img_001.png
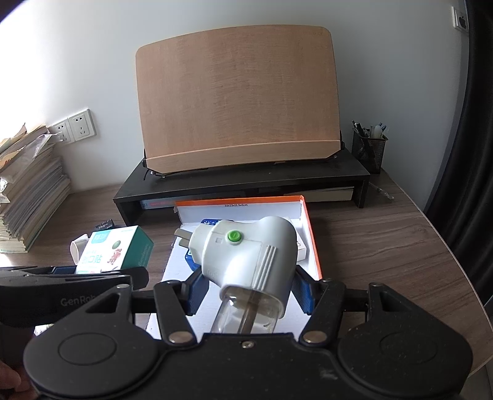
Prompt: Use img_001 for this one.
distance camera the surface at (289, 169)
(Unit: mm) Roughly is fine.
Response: about 404 millimetres

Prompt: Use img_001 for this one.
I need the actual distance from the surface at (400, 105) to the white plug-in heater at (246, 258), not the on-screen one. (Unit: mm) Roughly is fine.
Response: about 649 millimetres

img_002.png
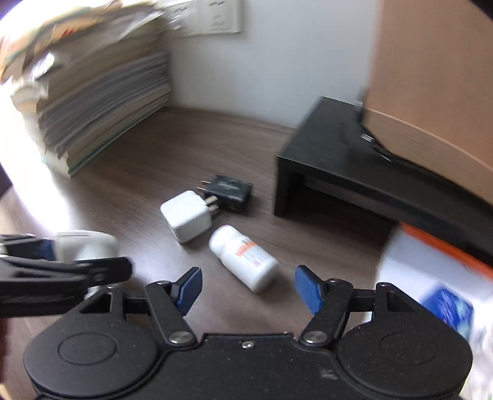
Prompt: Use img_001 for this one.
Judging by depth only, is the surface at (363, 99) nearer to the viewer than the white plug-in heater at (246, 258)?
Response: no

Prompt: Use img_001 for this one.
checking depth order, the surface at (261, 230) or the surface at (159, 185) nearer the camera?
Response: the surface at (261, 230)

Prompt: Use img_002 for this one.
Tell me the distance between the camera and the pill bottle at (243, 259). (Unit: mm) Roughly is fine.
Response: about 178 millimetres

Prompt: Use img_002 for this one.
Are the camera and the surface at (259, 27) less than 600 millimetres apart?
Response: yes

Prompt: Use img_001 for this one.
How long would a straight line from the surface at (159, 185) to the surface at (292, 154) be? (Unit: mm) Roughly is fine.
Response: about 253 millimetres

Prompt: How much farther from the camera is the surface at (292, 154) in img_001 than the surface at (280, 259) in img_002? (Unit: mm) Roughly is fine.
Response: 196 millimetres

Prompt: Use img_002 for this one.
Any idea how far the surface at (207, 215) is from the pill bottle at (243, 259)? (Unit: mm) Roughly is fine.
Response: about 66 millimetres

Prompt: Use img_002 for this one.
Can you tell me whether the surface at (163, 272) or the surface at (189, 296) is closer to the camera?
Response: the surface at (189, 296)

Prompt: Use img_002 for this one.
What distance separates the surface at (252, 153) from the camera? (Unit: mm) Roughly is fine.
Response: about 327 millimetres

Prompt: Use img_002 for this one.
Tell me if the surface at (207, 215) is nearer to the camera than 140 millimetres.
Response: no

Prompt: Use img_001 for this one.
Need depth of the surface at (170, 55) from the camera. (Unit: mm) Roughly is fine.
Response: about 341 millimetres

